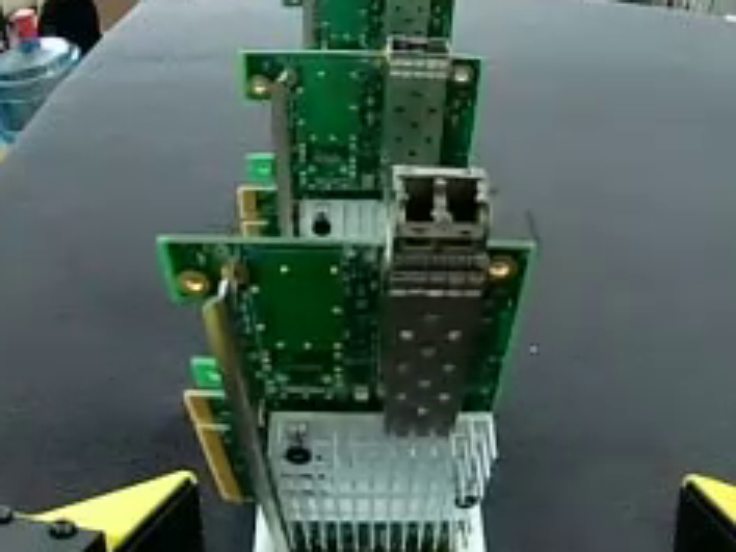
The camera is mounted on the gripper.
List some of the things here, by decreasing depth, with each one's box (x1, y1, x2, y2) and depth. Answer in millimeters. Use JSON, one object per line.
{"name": "green circuit board", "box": [243, 50, 480, 200], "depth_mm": 179}
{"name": "green circuit board", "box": [159, 237, 533, 412], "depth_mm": 120}

